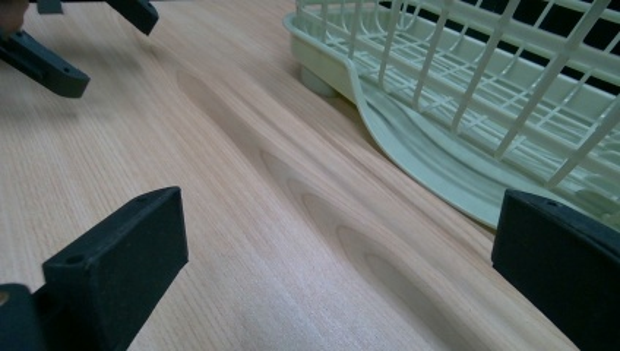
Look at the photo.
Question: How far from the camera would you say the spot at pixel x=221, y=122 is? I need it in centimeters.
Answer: 23.3 cm.

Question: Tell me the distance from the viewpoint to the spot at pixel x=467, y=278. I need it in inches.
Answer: 6.5 in.

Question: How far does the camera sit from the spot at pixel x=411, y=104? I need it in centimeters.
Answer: 21.2 cm.

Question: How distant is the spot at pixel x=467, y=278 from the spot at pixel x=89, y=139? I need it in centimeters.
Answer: 23.3 cm.

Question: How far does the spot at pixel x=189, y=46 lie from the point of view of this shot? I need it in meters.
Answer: 0.322 m.

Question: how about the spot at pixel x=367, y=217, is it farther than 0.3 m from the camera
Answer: No.

